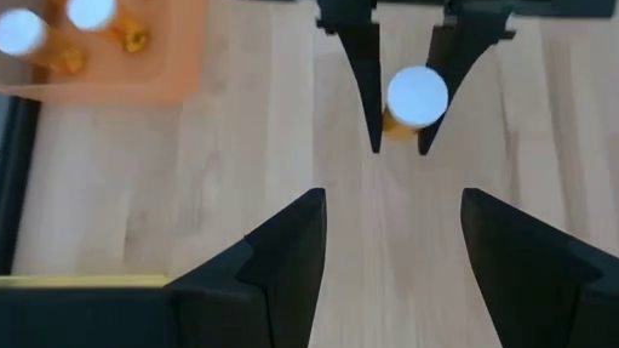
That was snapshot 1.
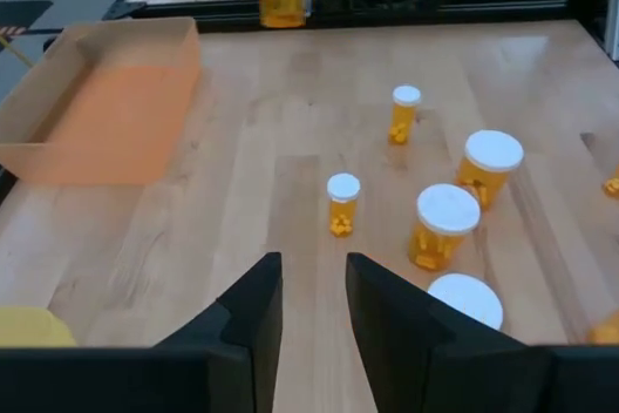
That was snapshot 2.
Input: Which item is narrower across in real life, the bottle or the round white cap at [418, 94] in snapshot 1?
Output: the round white cap
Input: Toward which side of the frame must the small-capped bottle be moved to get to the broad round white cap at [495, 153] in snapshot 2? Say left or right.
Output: right
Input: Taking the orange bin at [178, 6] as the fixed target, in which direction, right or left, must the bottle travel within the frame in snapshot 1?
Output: right
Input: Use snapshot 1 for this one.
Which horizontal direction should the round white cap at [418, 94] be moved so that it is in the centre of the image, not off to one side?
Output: left
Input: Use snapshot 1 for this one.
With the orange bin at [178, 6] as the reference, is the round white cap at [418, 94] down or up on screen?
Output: down
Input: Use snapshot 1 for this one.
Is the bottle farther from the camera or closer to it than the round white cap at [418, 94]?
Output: farther
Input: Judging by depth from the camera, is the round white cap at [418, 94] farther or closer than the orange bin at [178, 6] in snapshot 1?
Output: closer
